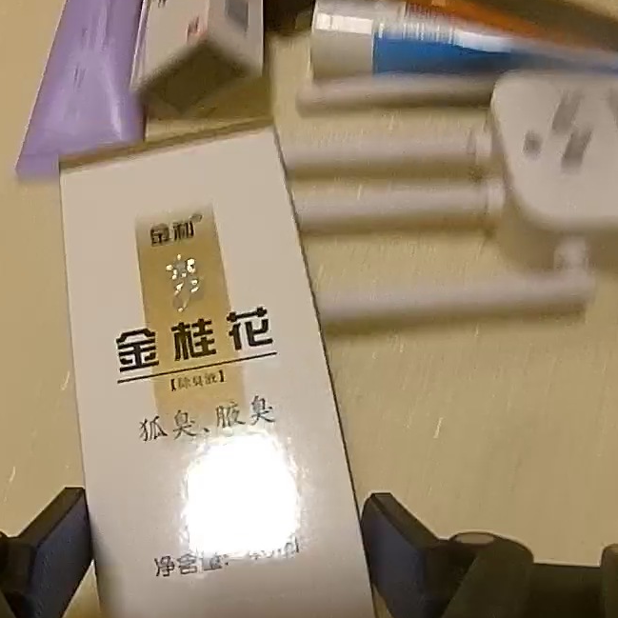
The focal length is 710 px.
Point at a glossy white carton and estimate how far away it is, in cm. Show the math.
Location: (211, 386)
Edge pixels: (82, 450), (336, 405)
Apparent size = √((336 − 82)² + (450 − 405)²) = 258 px
Actual size ≈ 5.5 cm
Distance from the camera = focal length × actual size / apparent size = 710 × 5.5 / 258 = 15.1 cm
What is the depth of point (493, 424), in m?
0.202
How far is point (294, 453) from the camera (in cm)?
14.4
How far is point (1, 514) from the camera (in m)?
0.202
